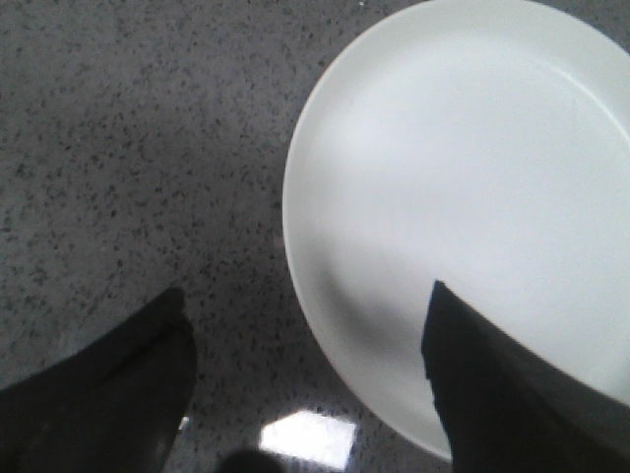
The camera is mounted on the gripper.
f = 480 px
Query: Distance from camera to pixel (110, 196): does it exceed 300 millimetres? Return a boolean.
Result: false
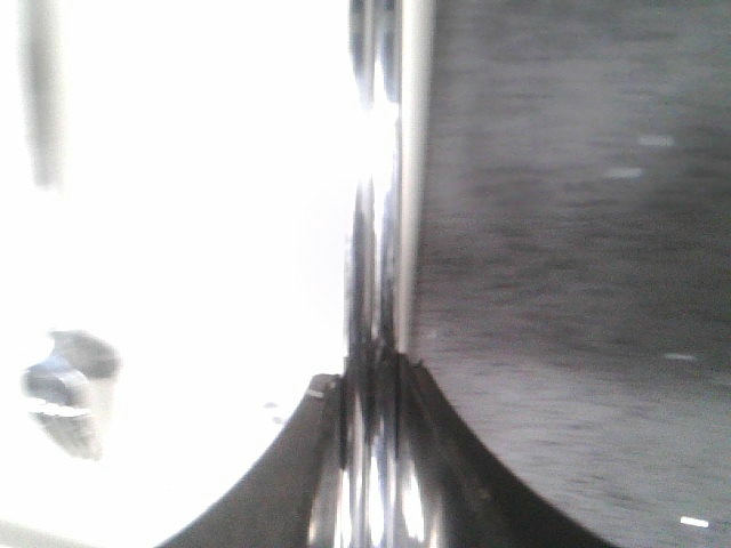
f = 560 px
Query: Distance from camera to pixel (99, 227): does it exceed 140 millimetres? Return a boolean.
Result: true
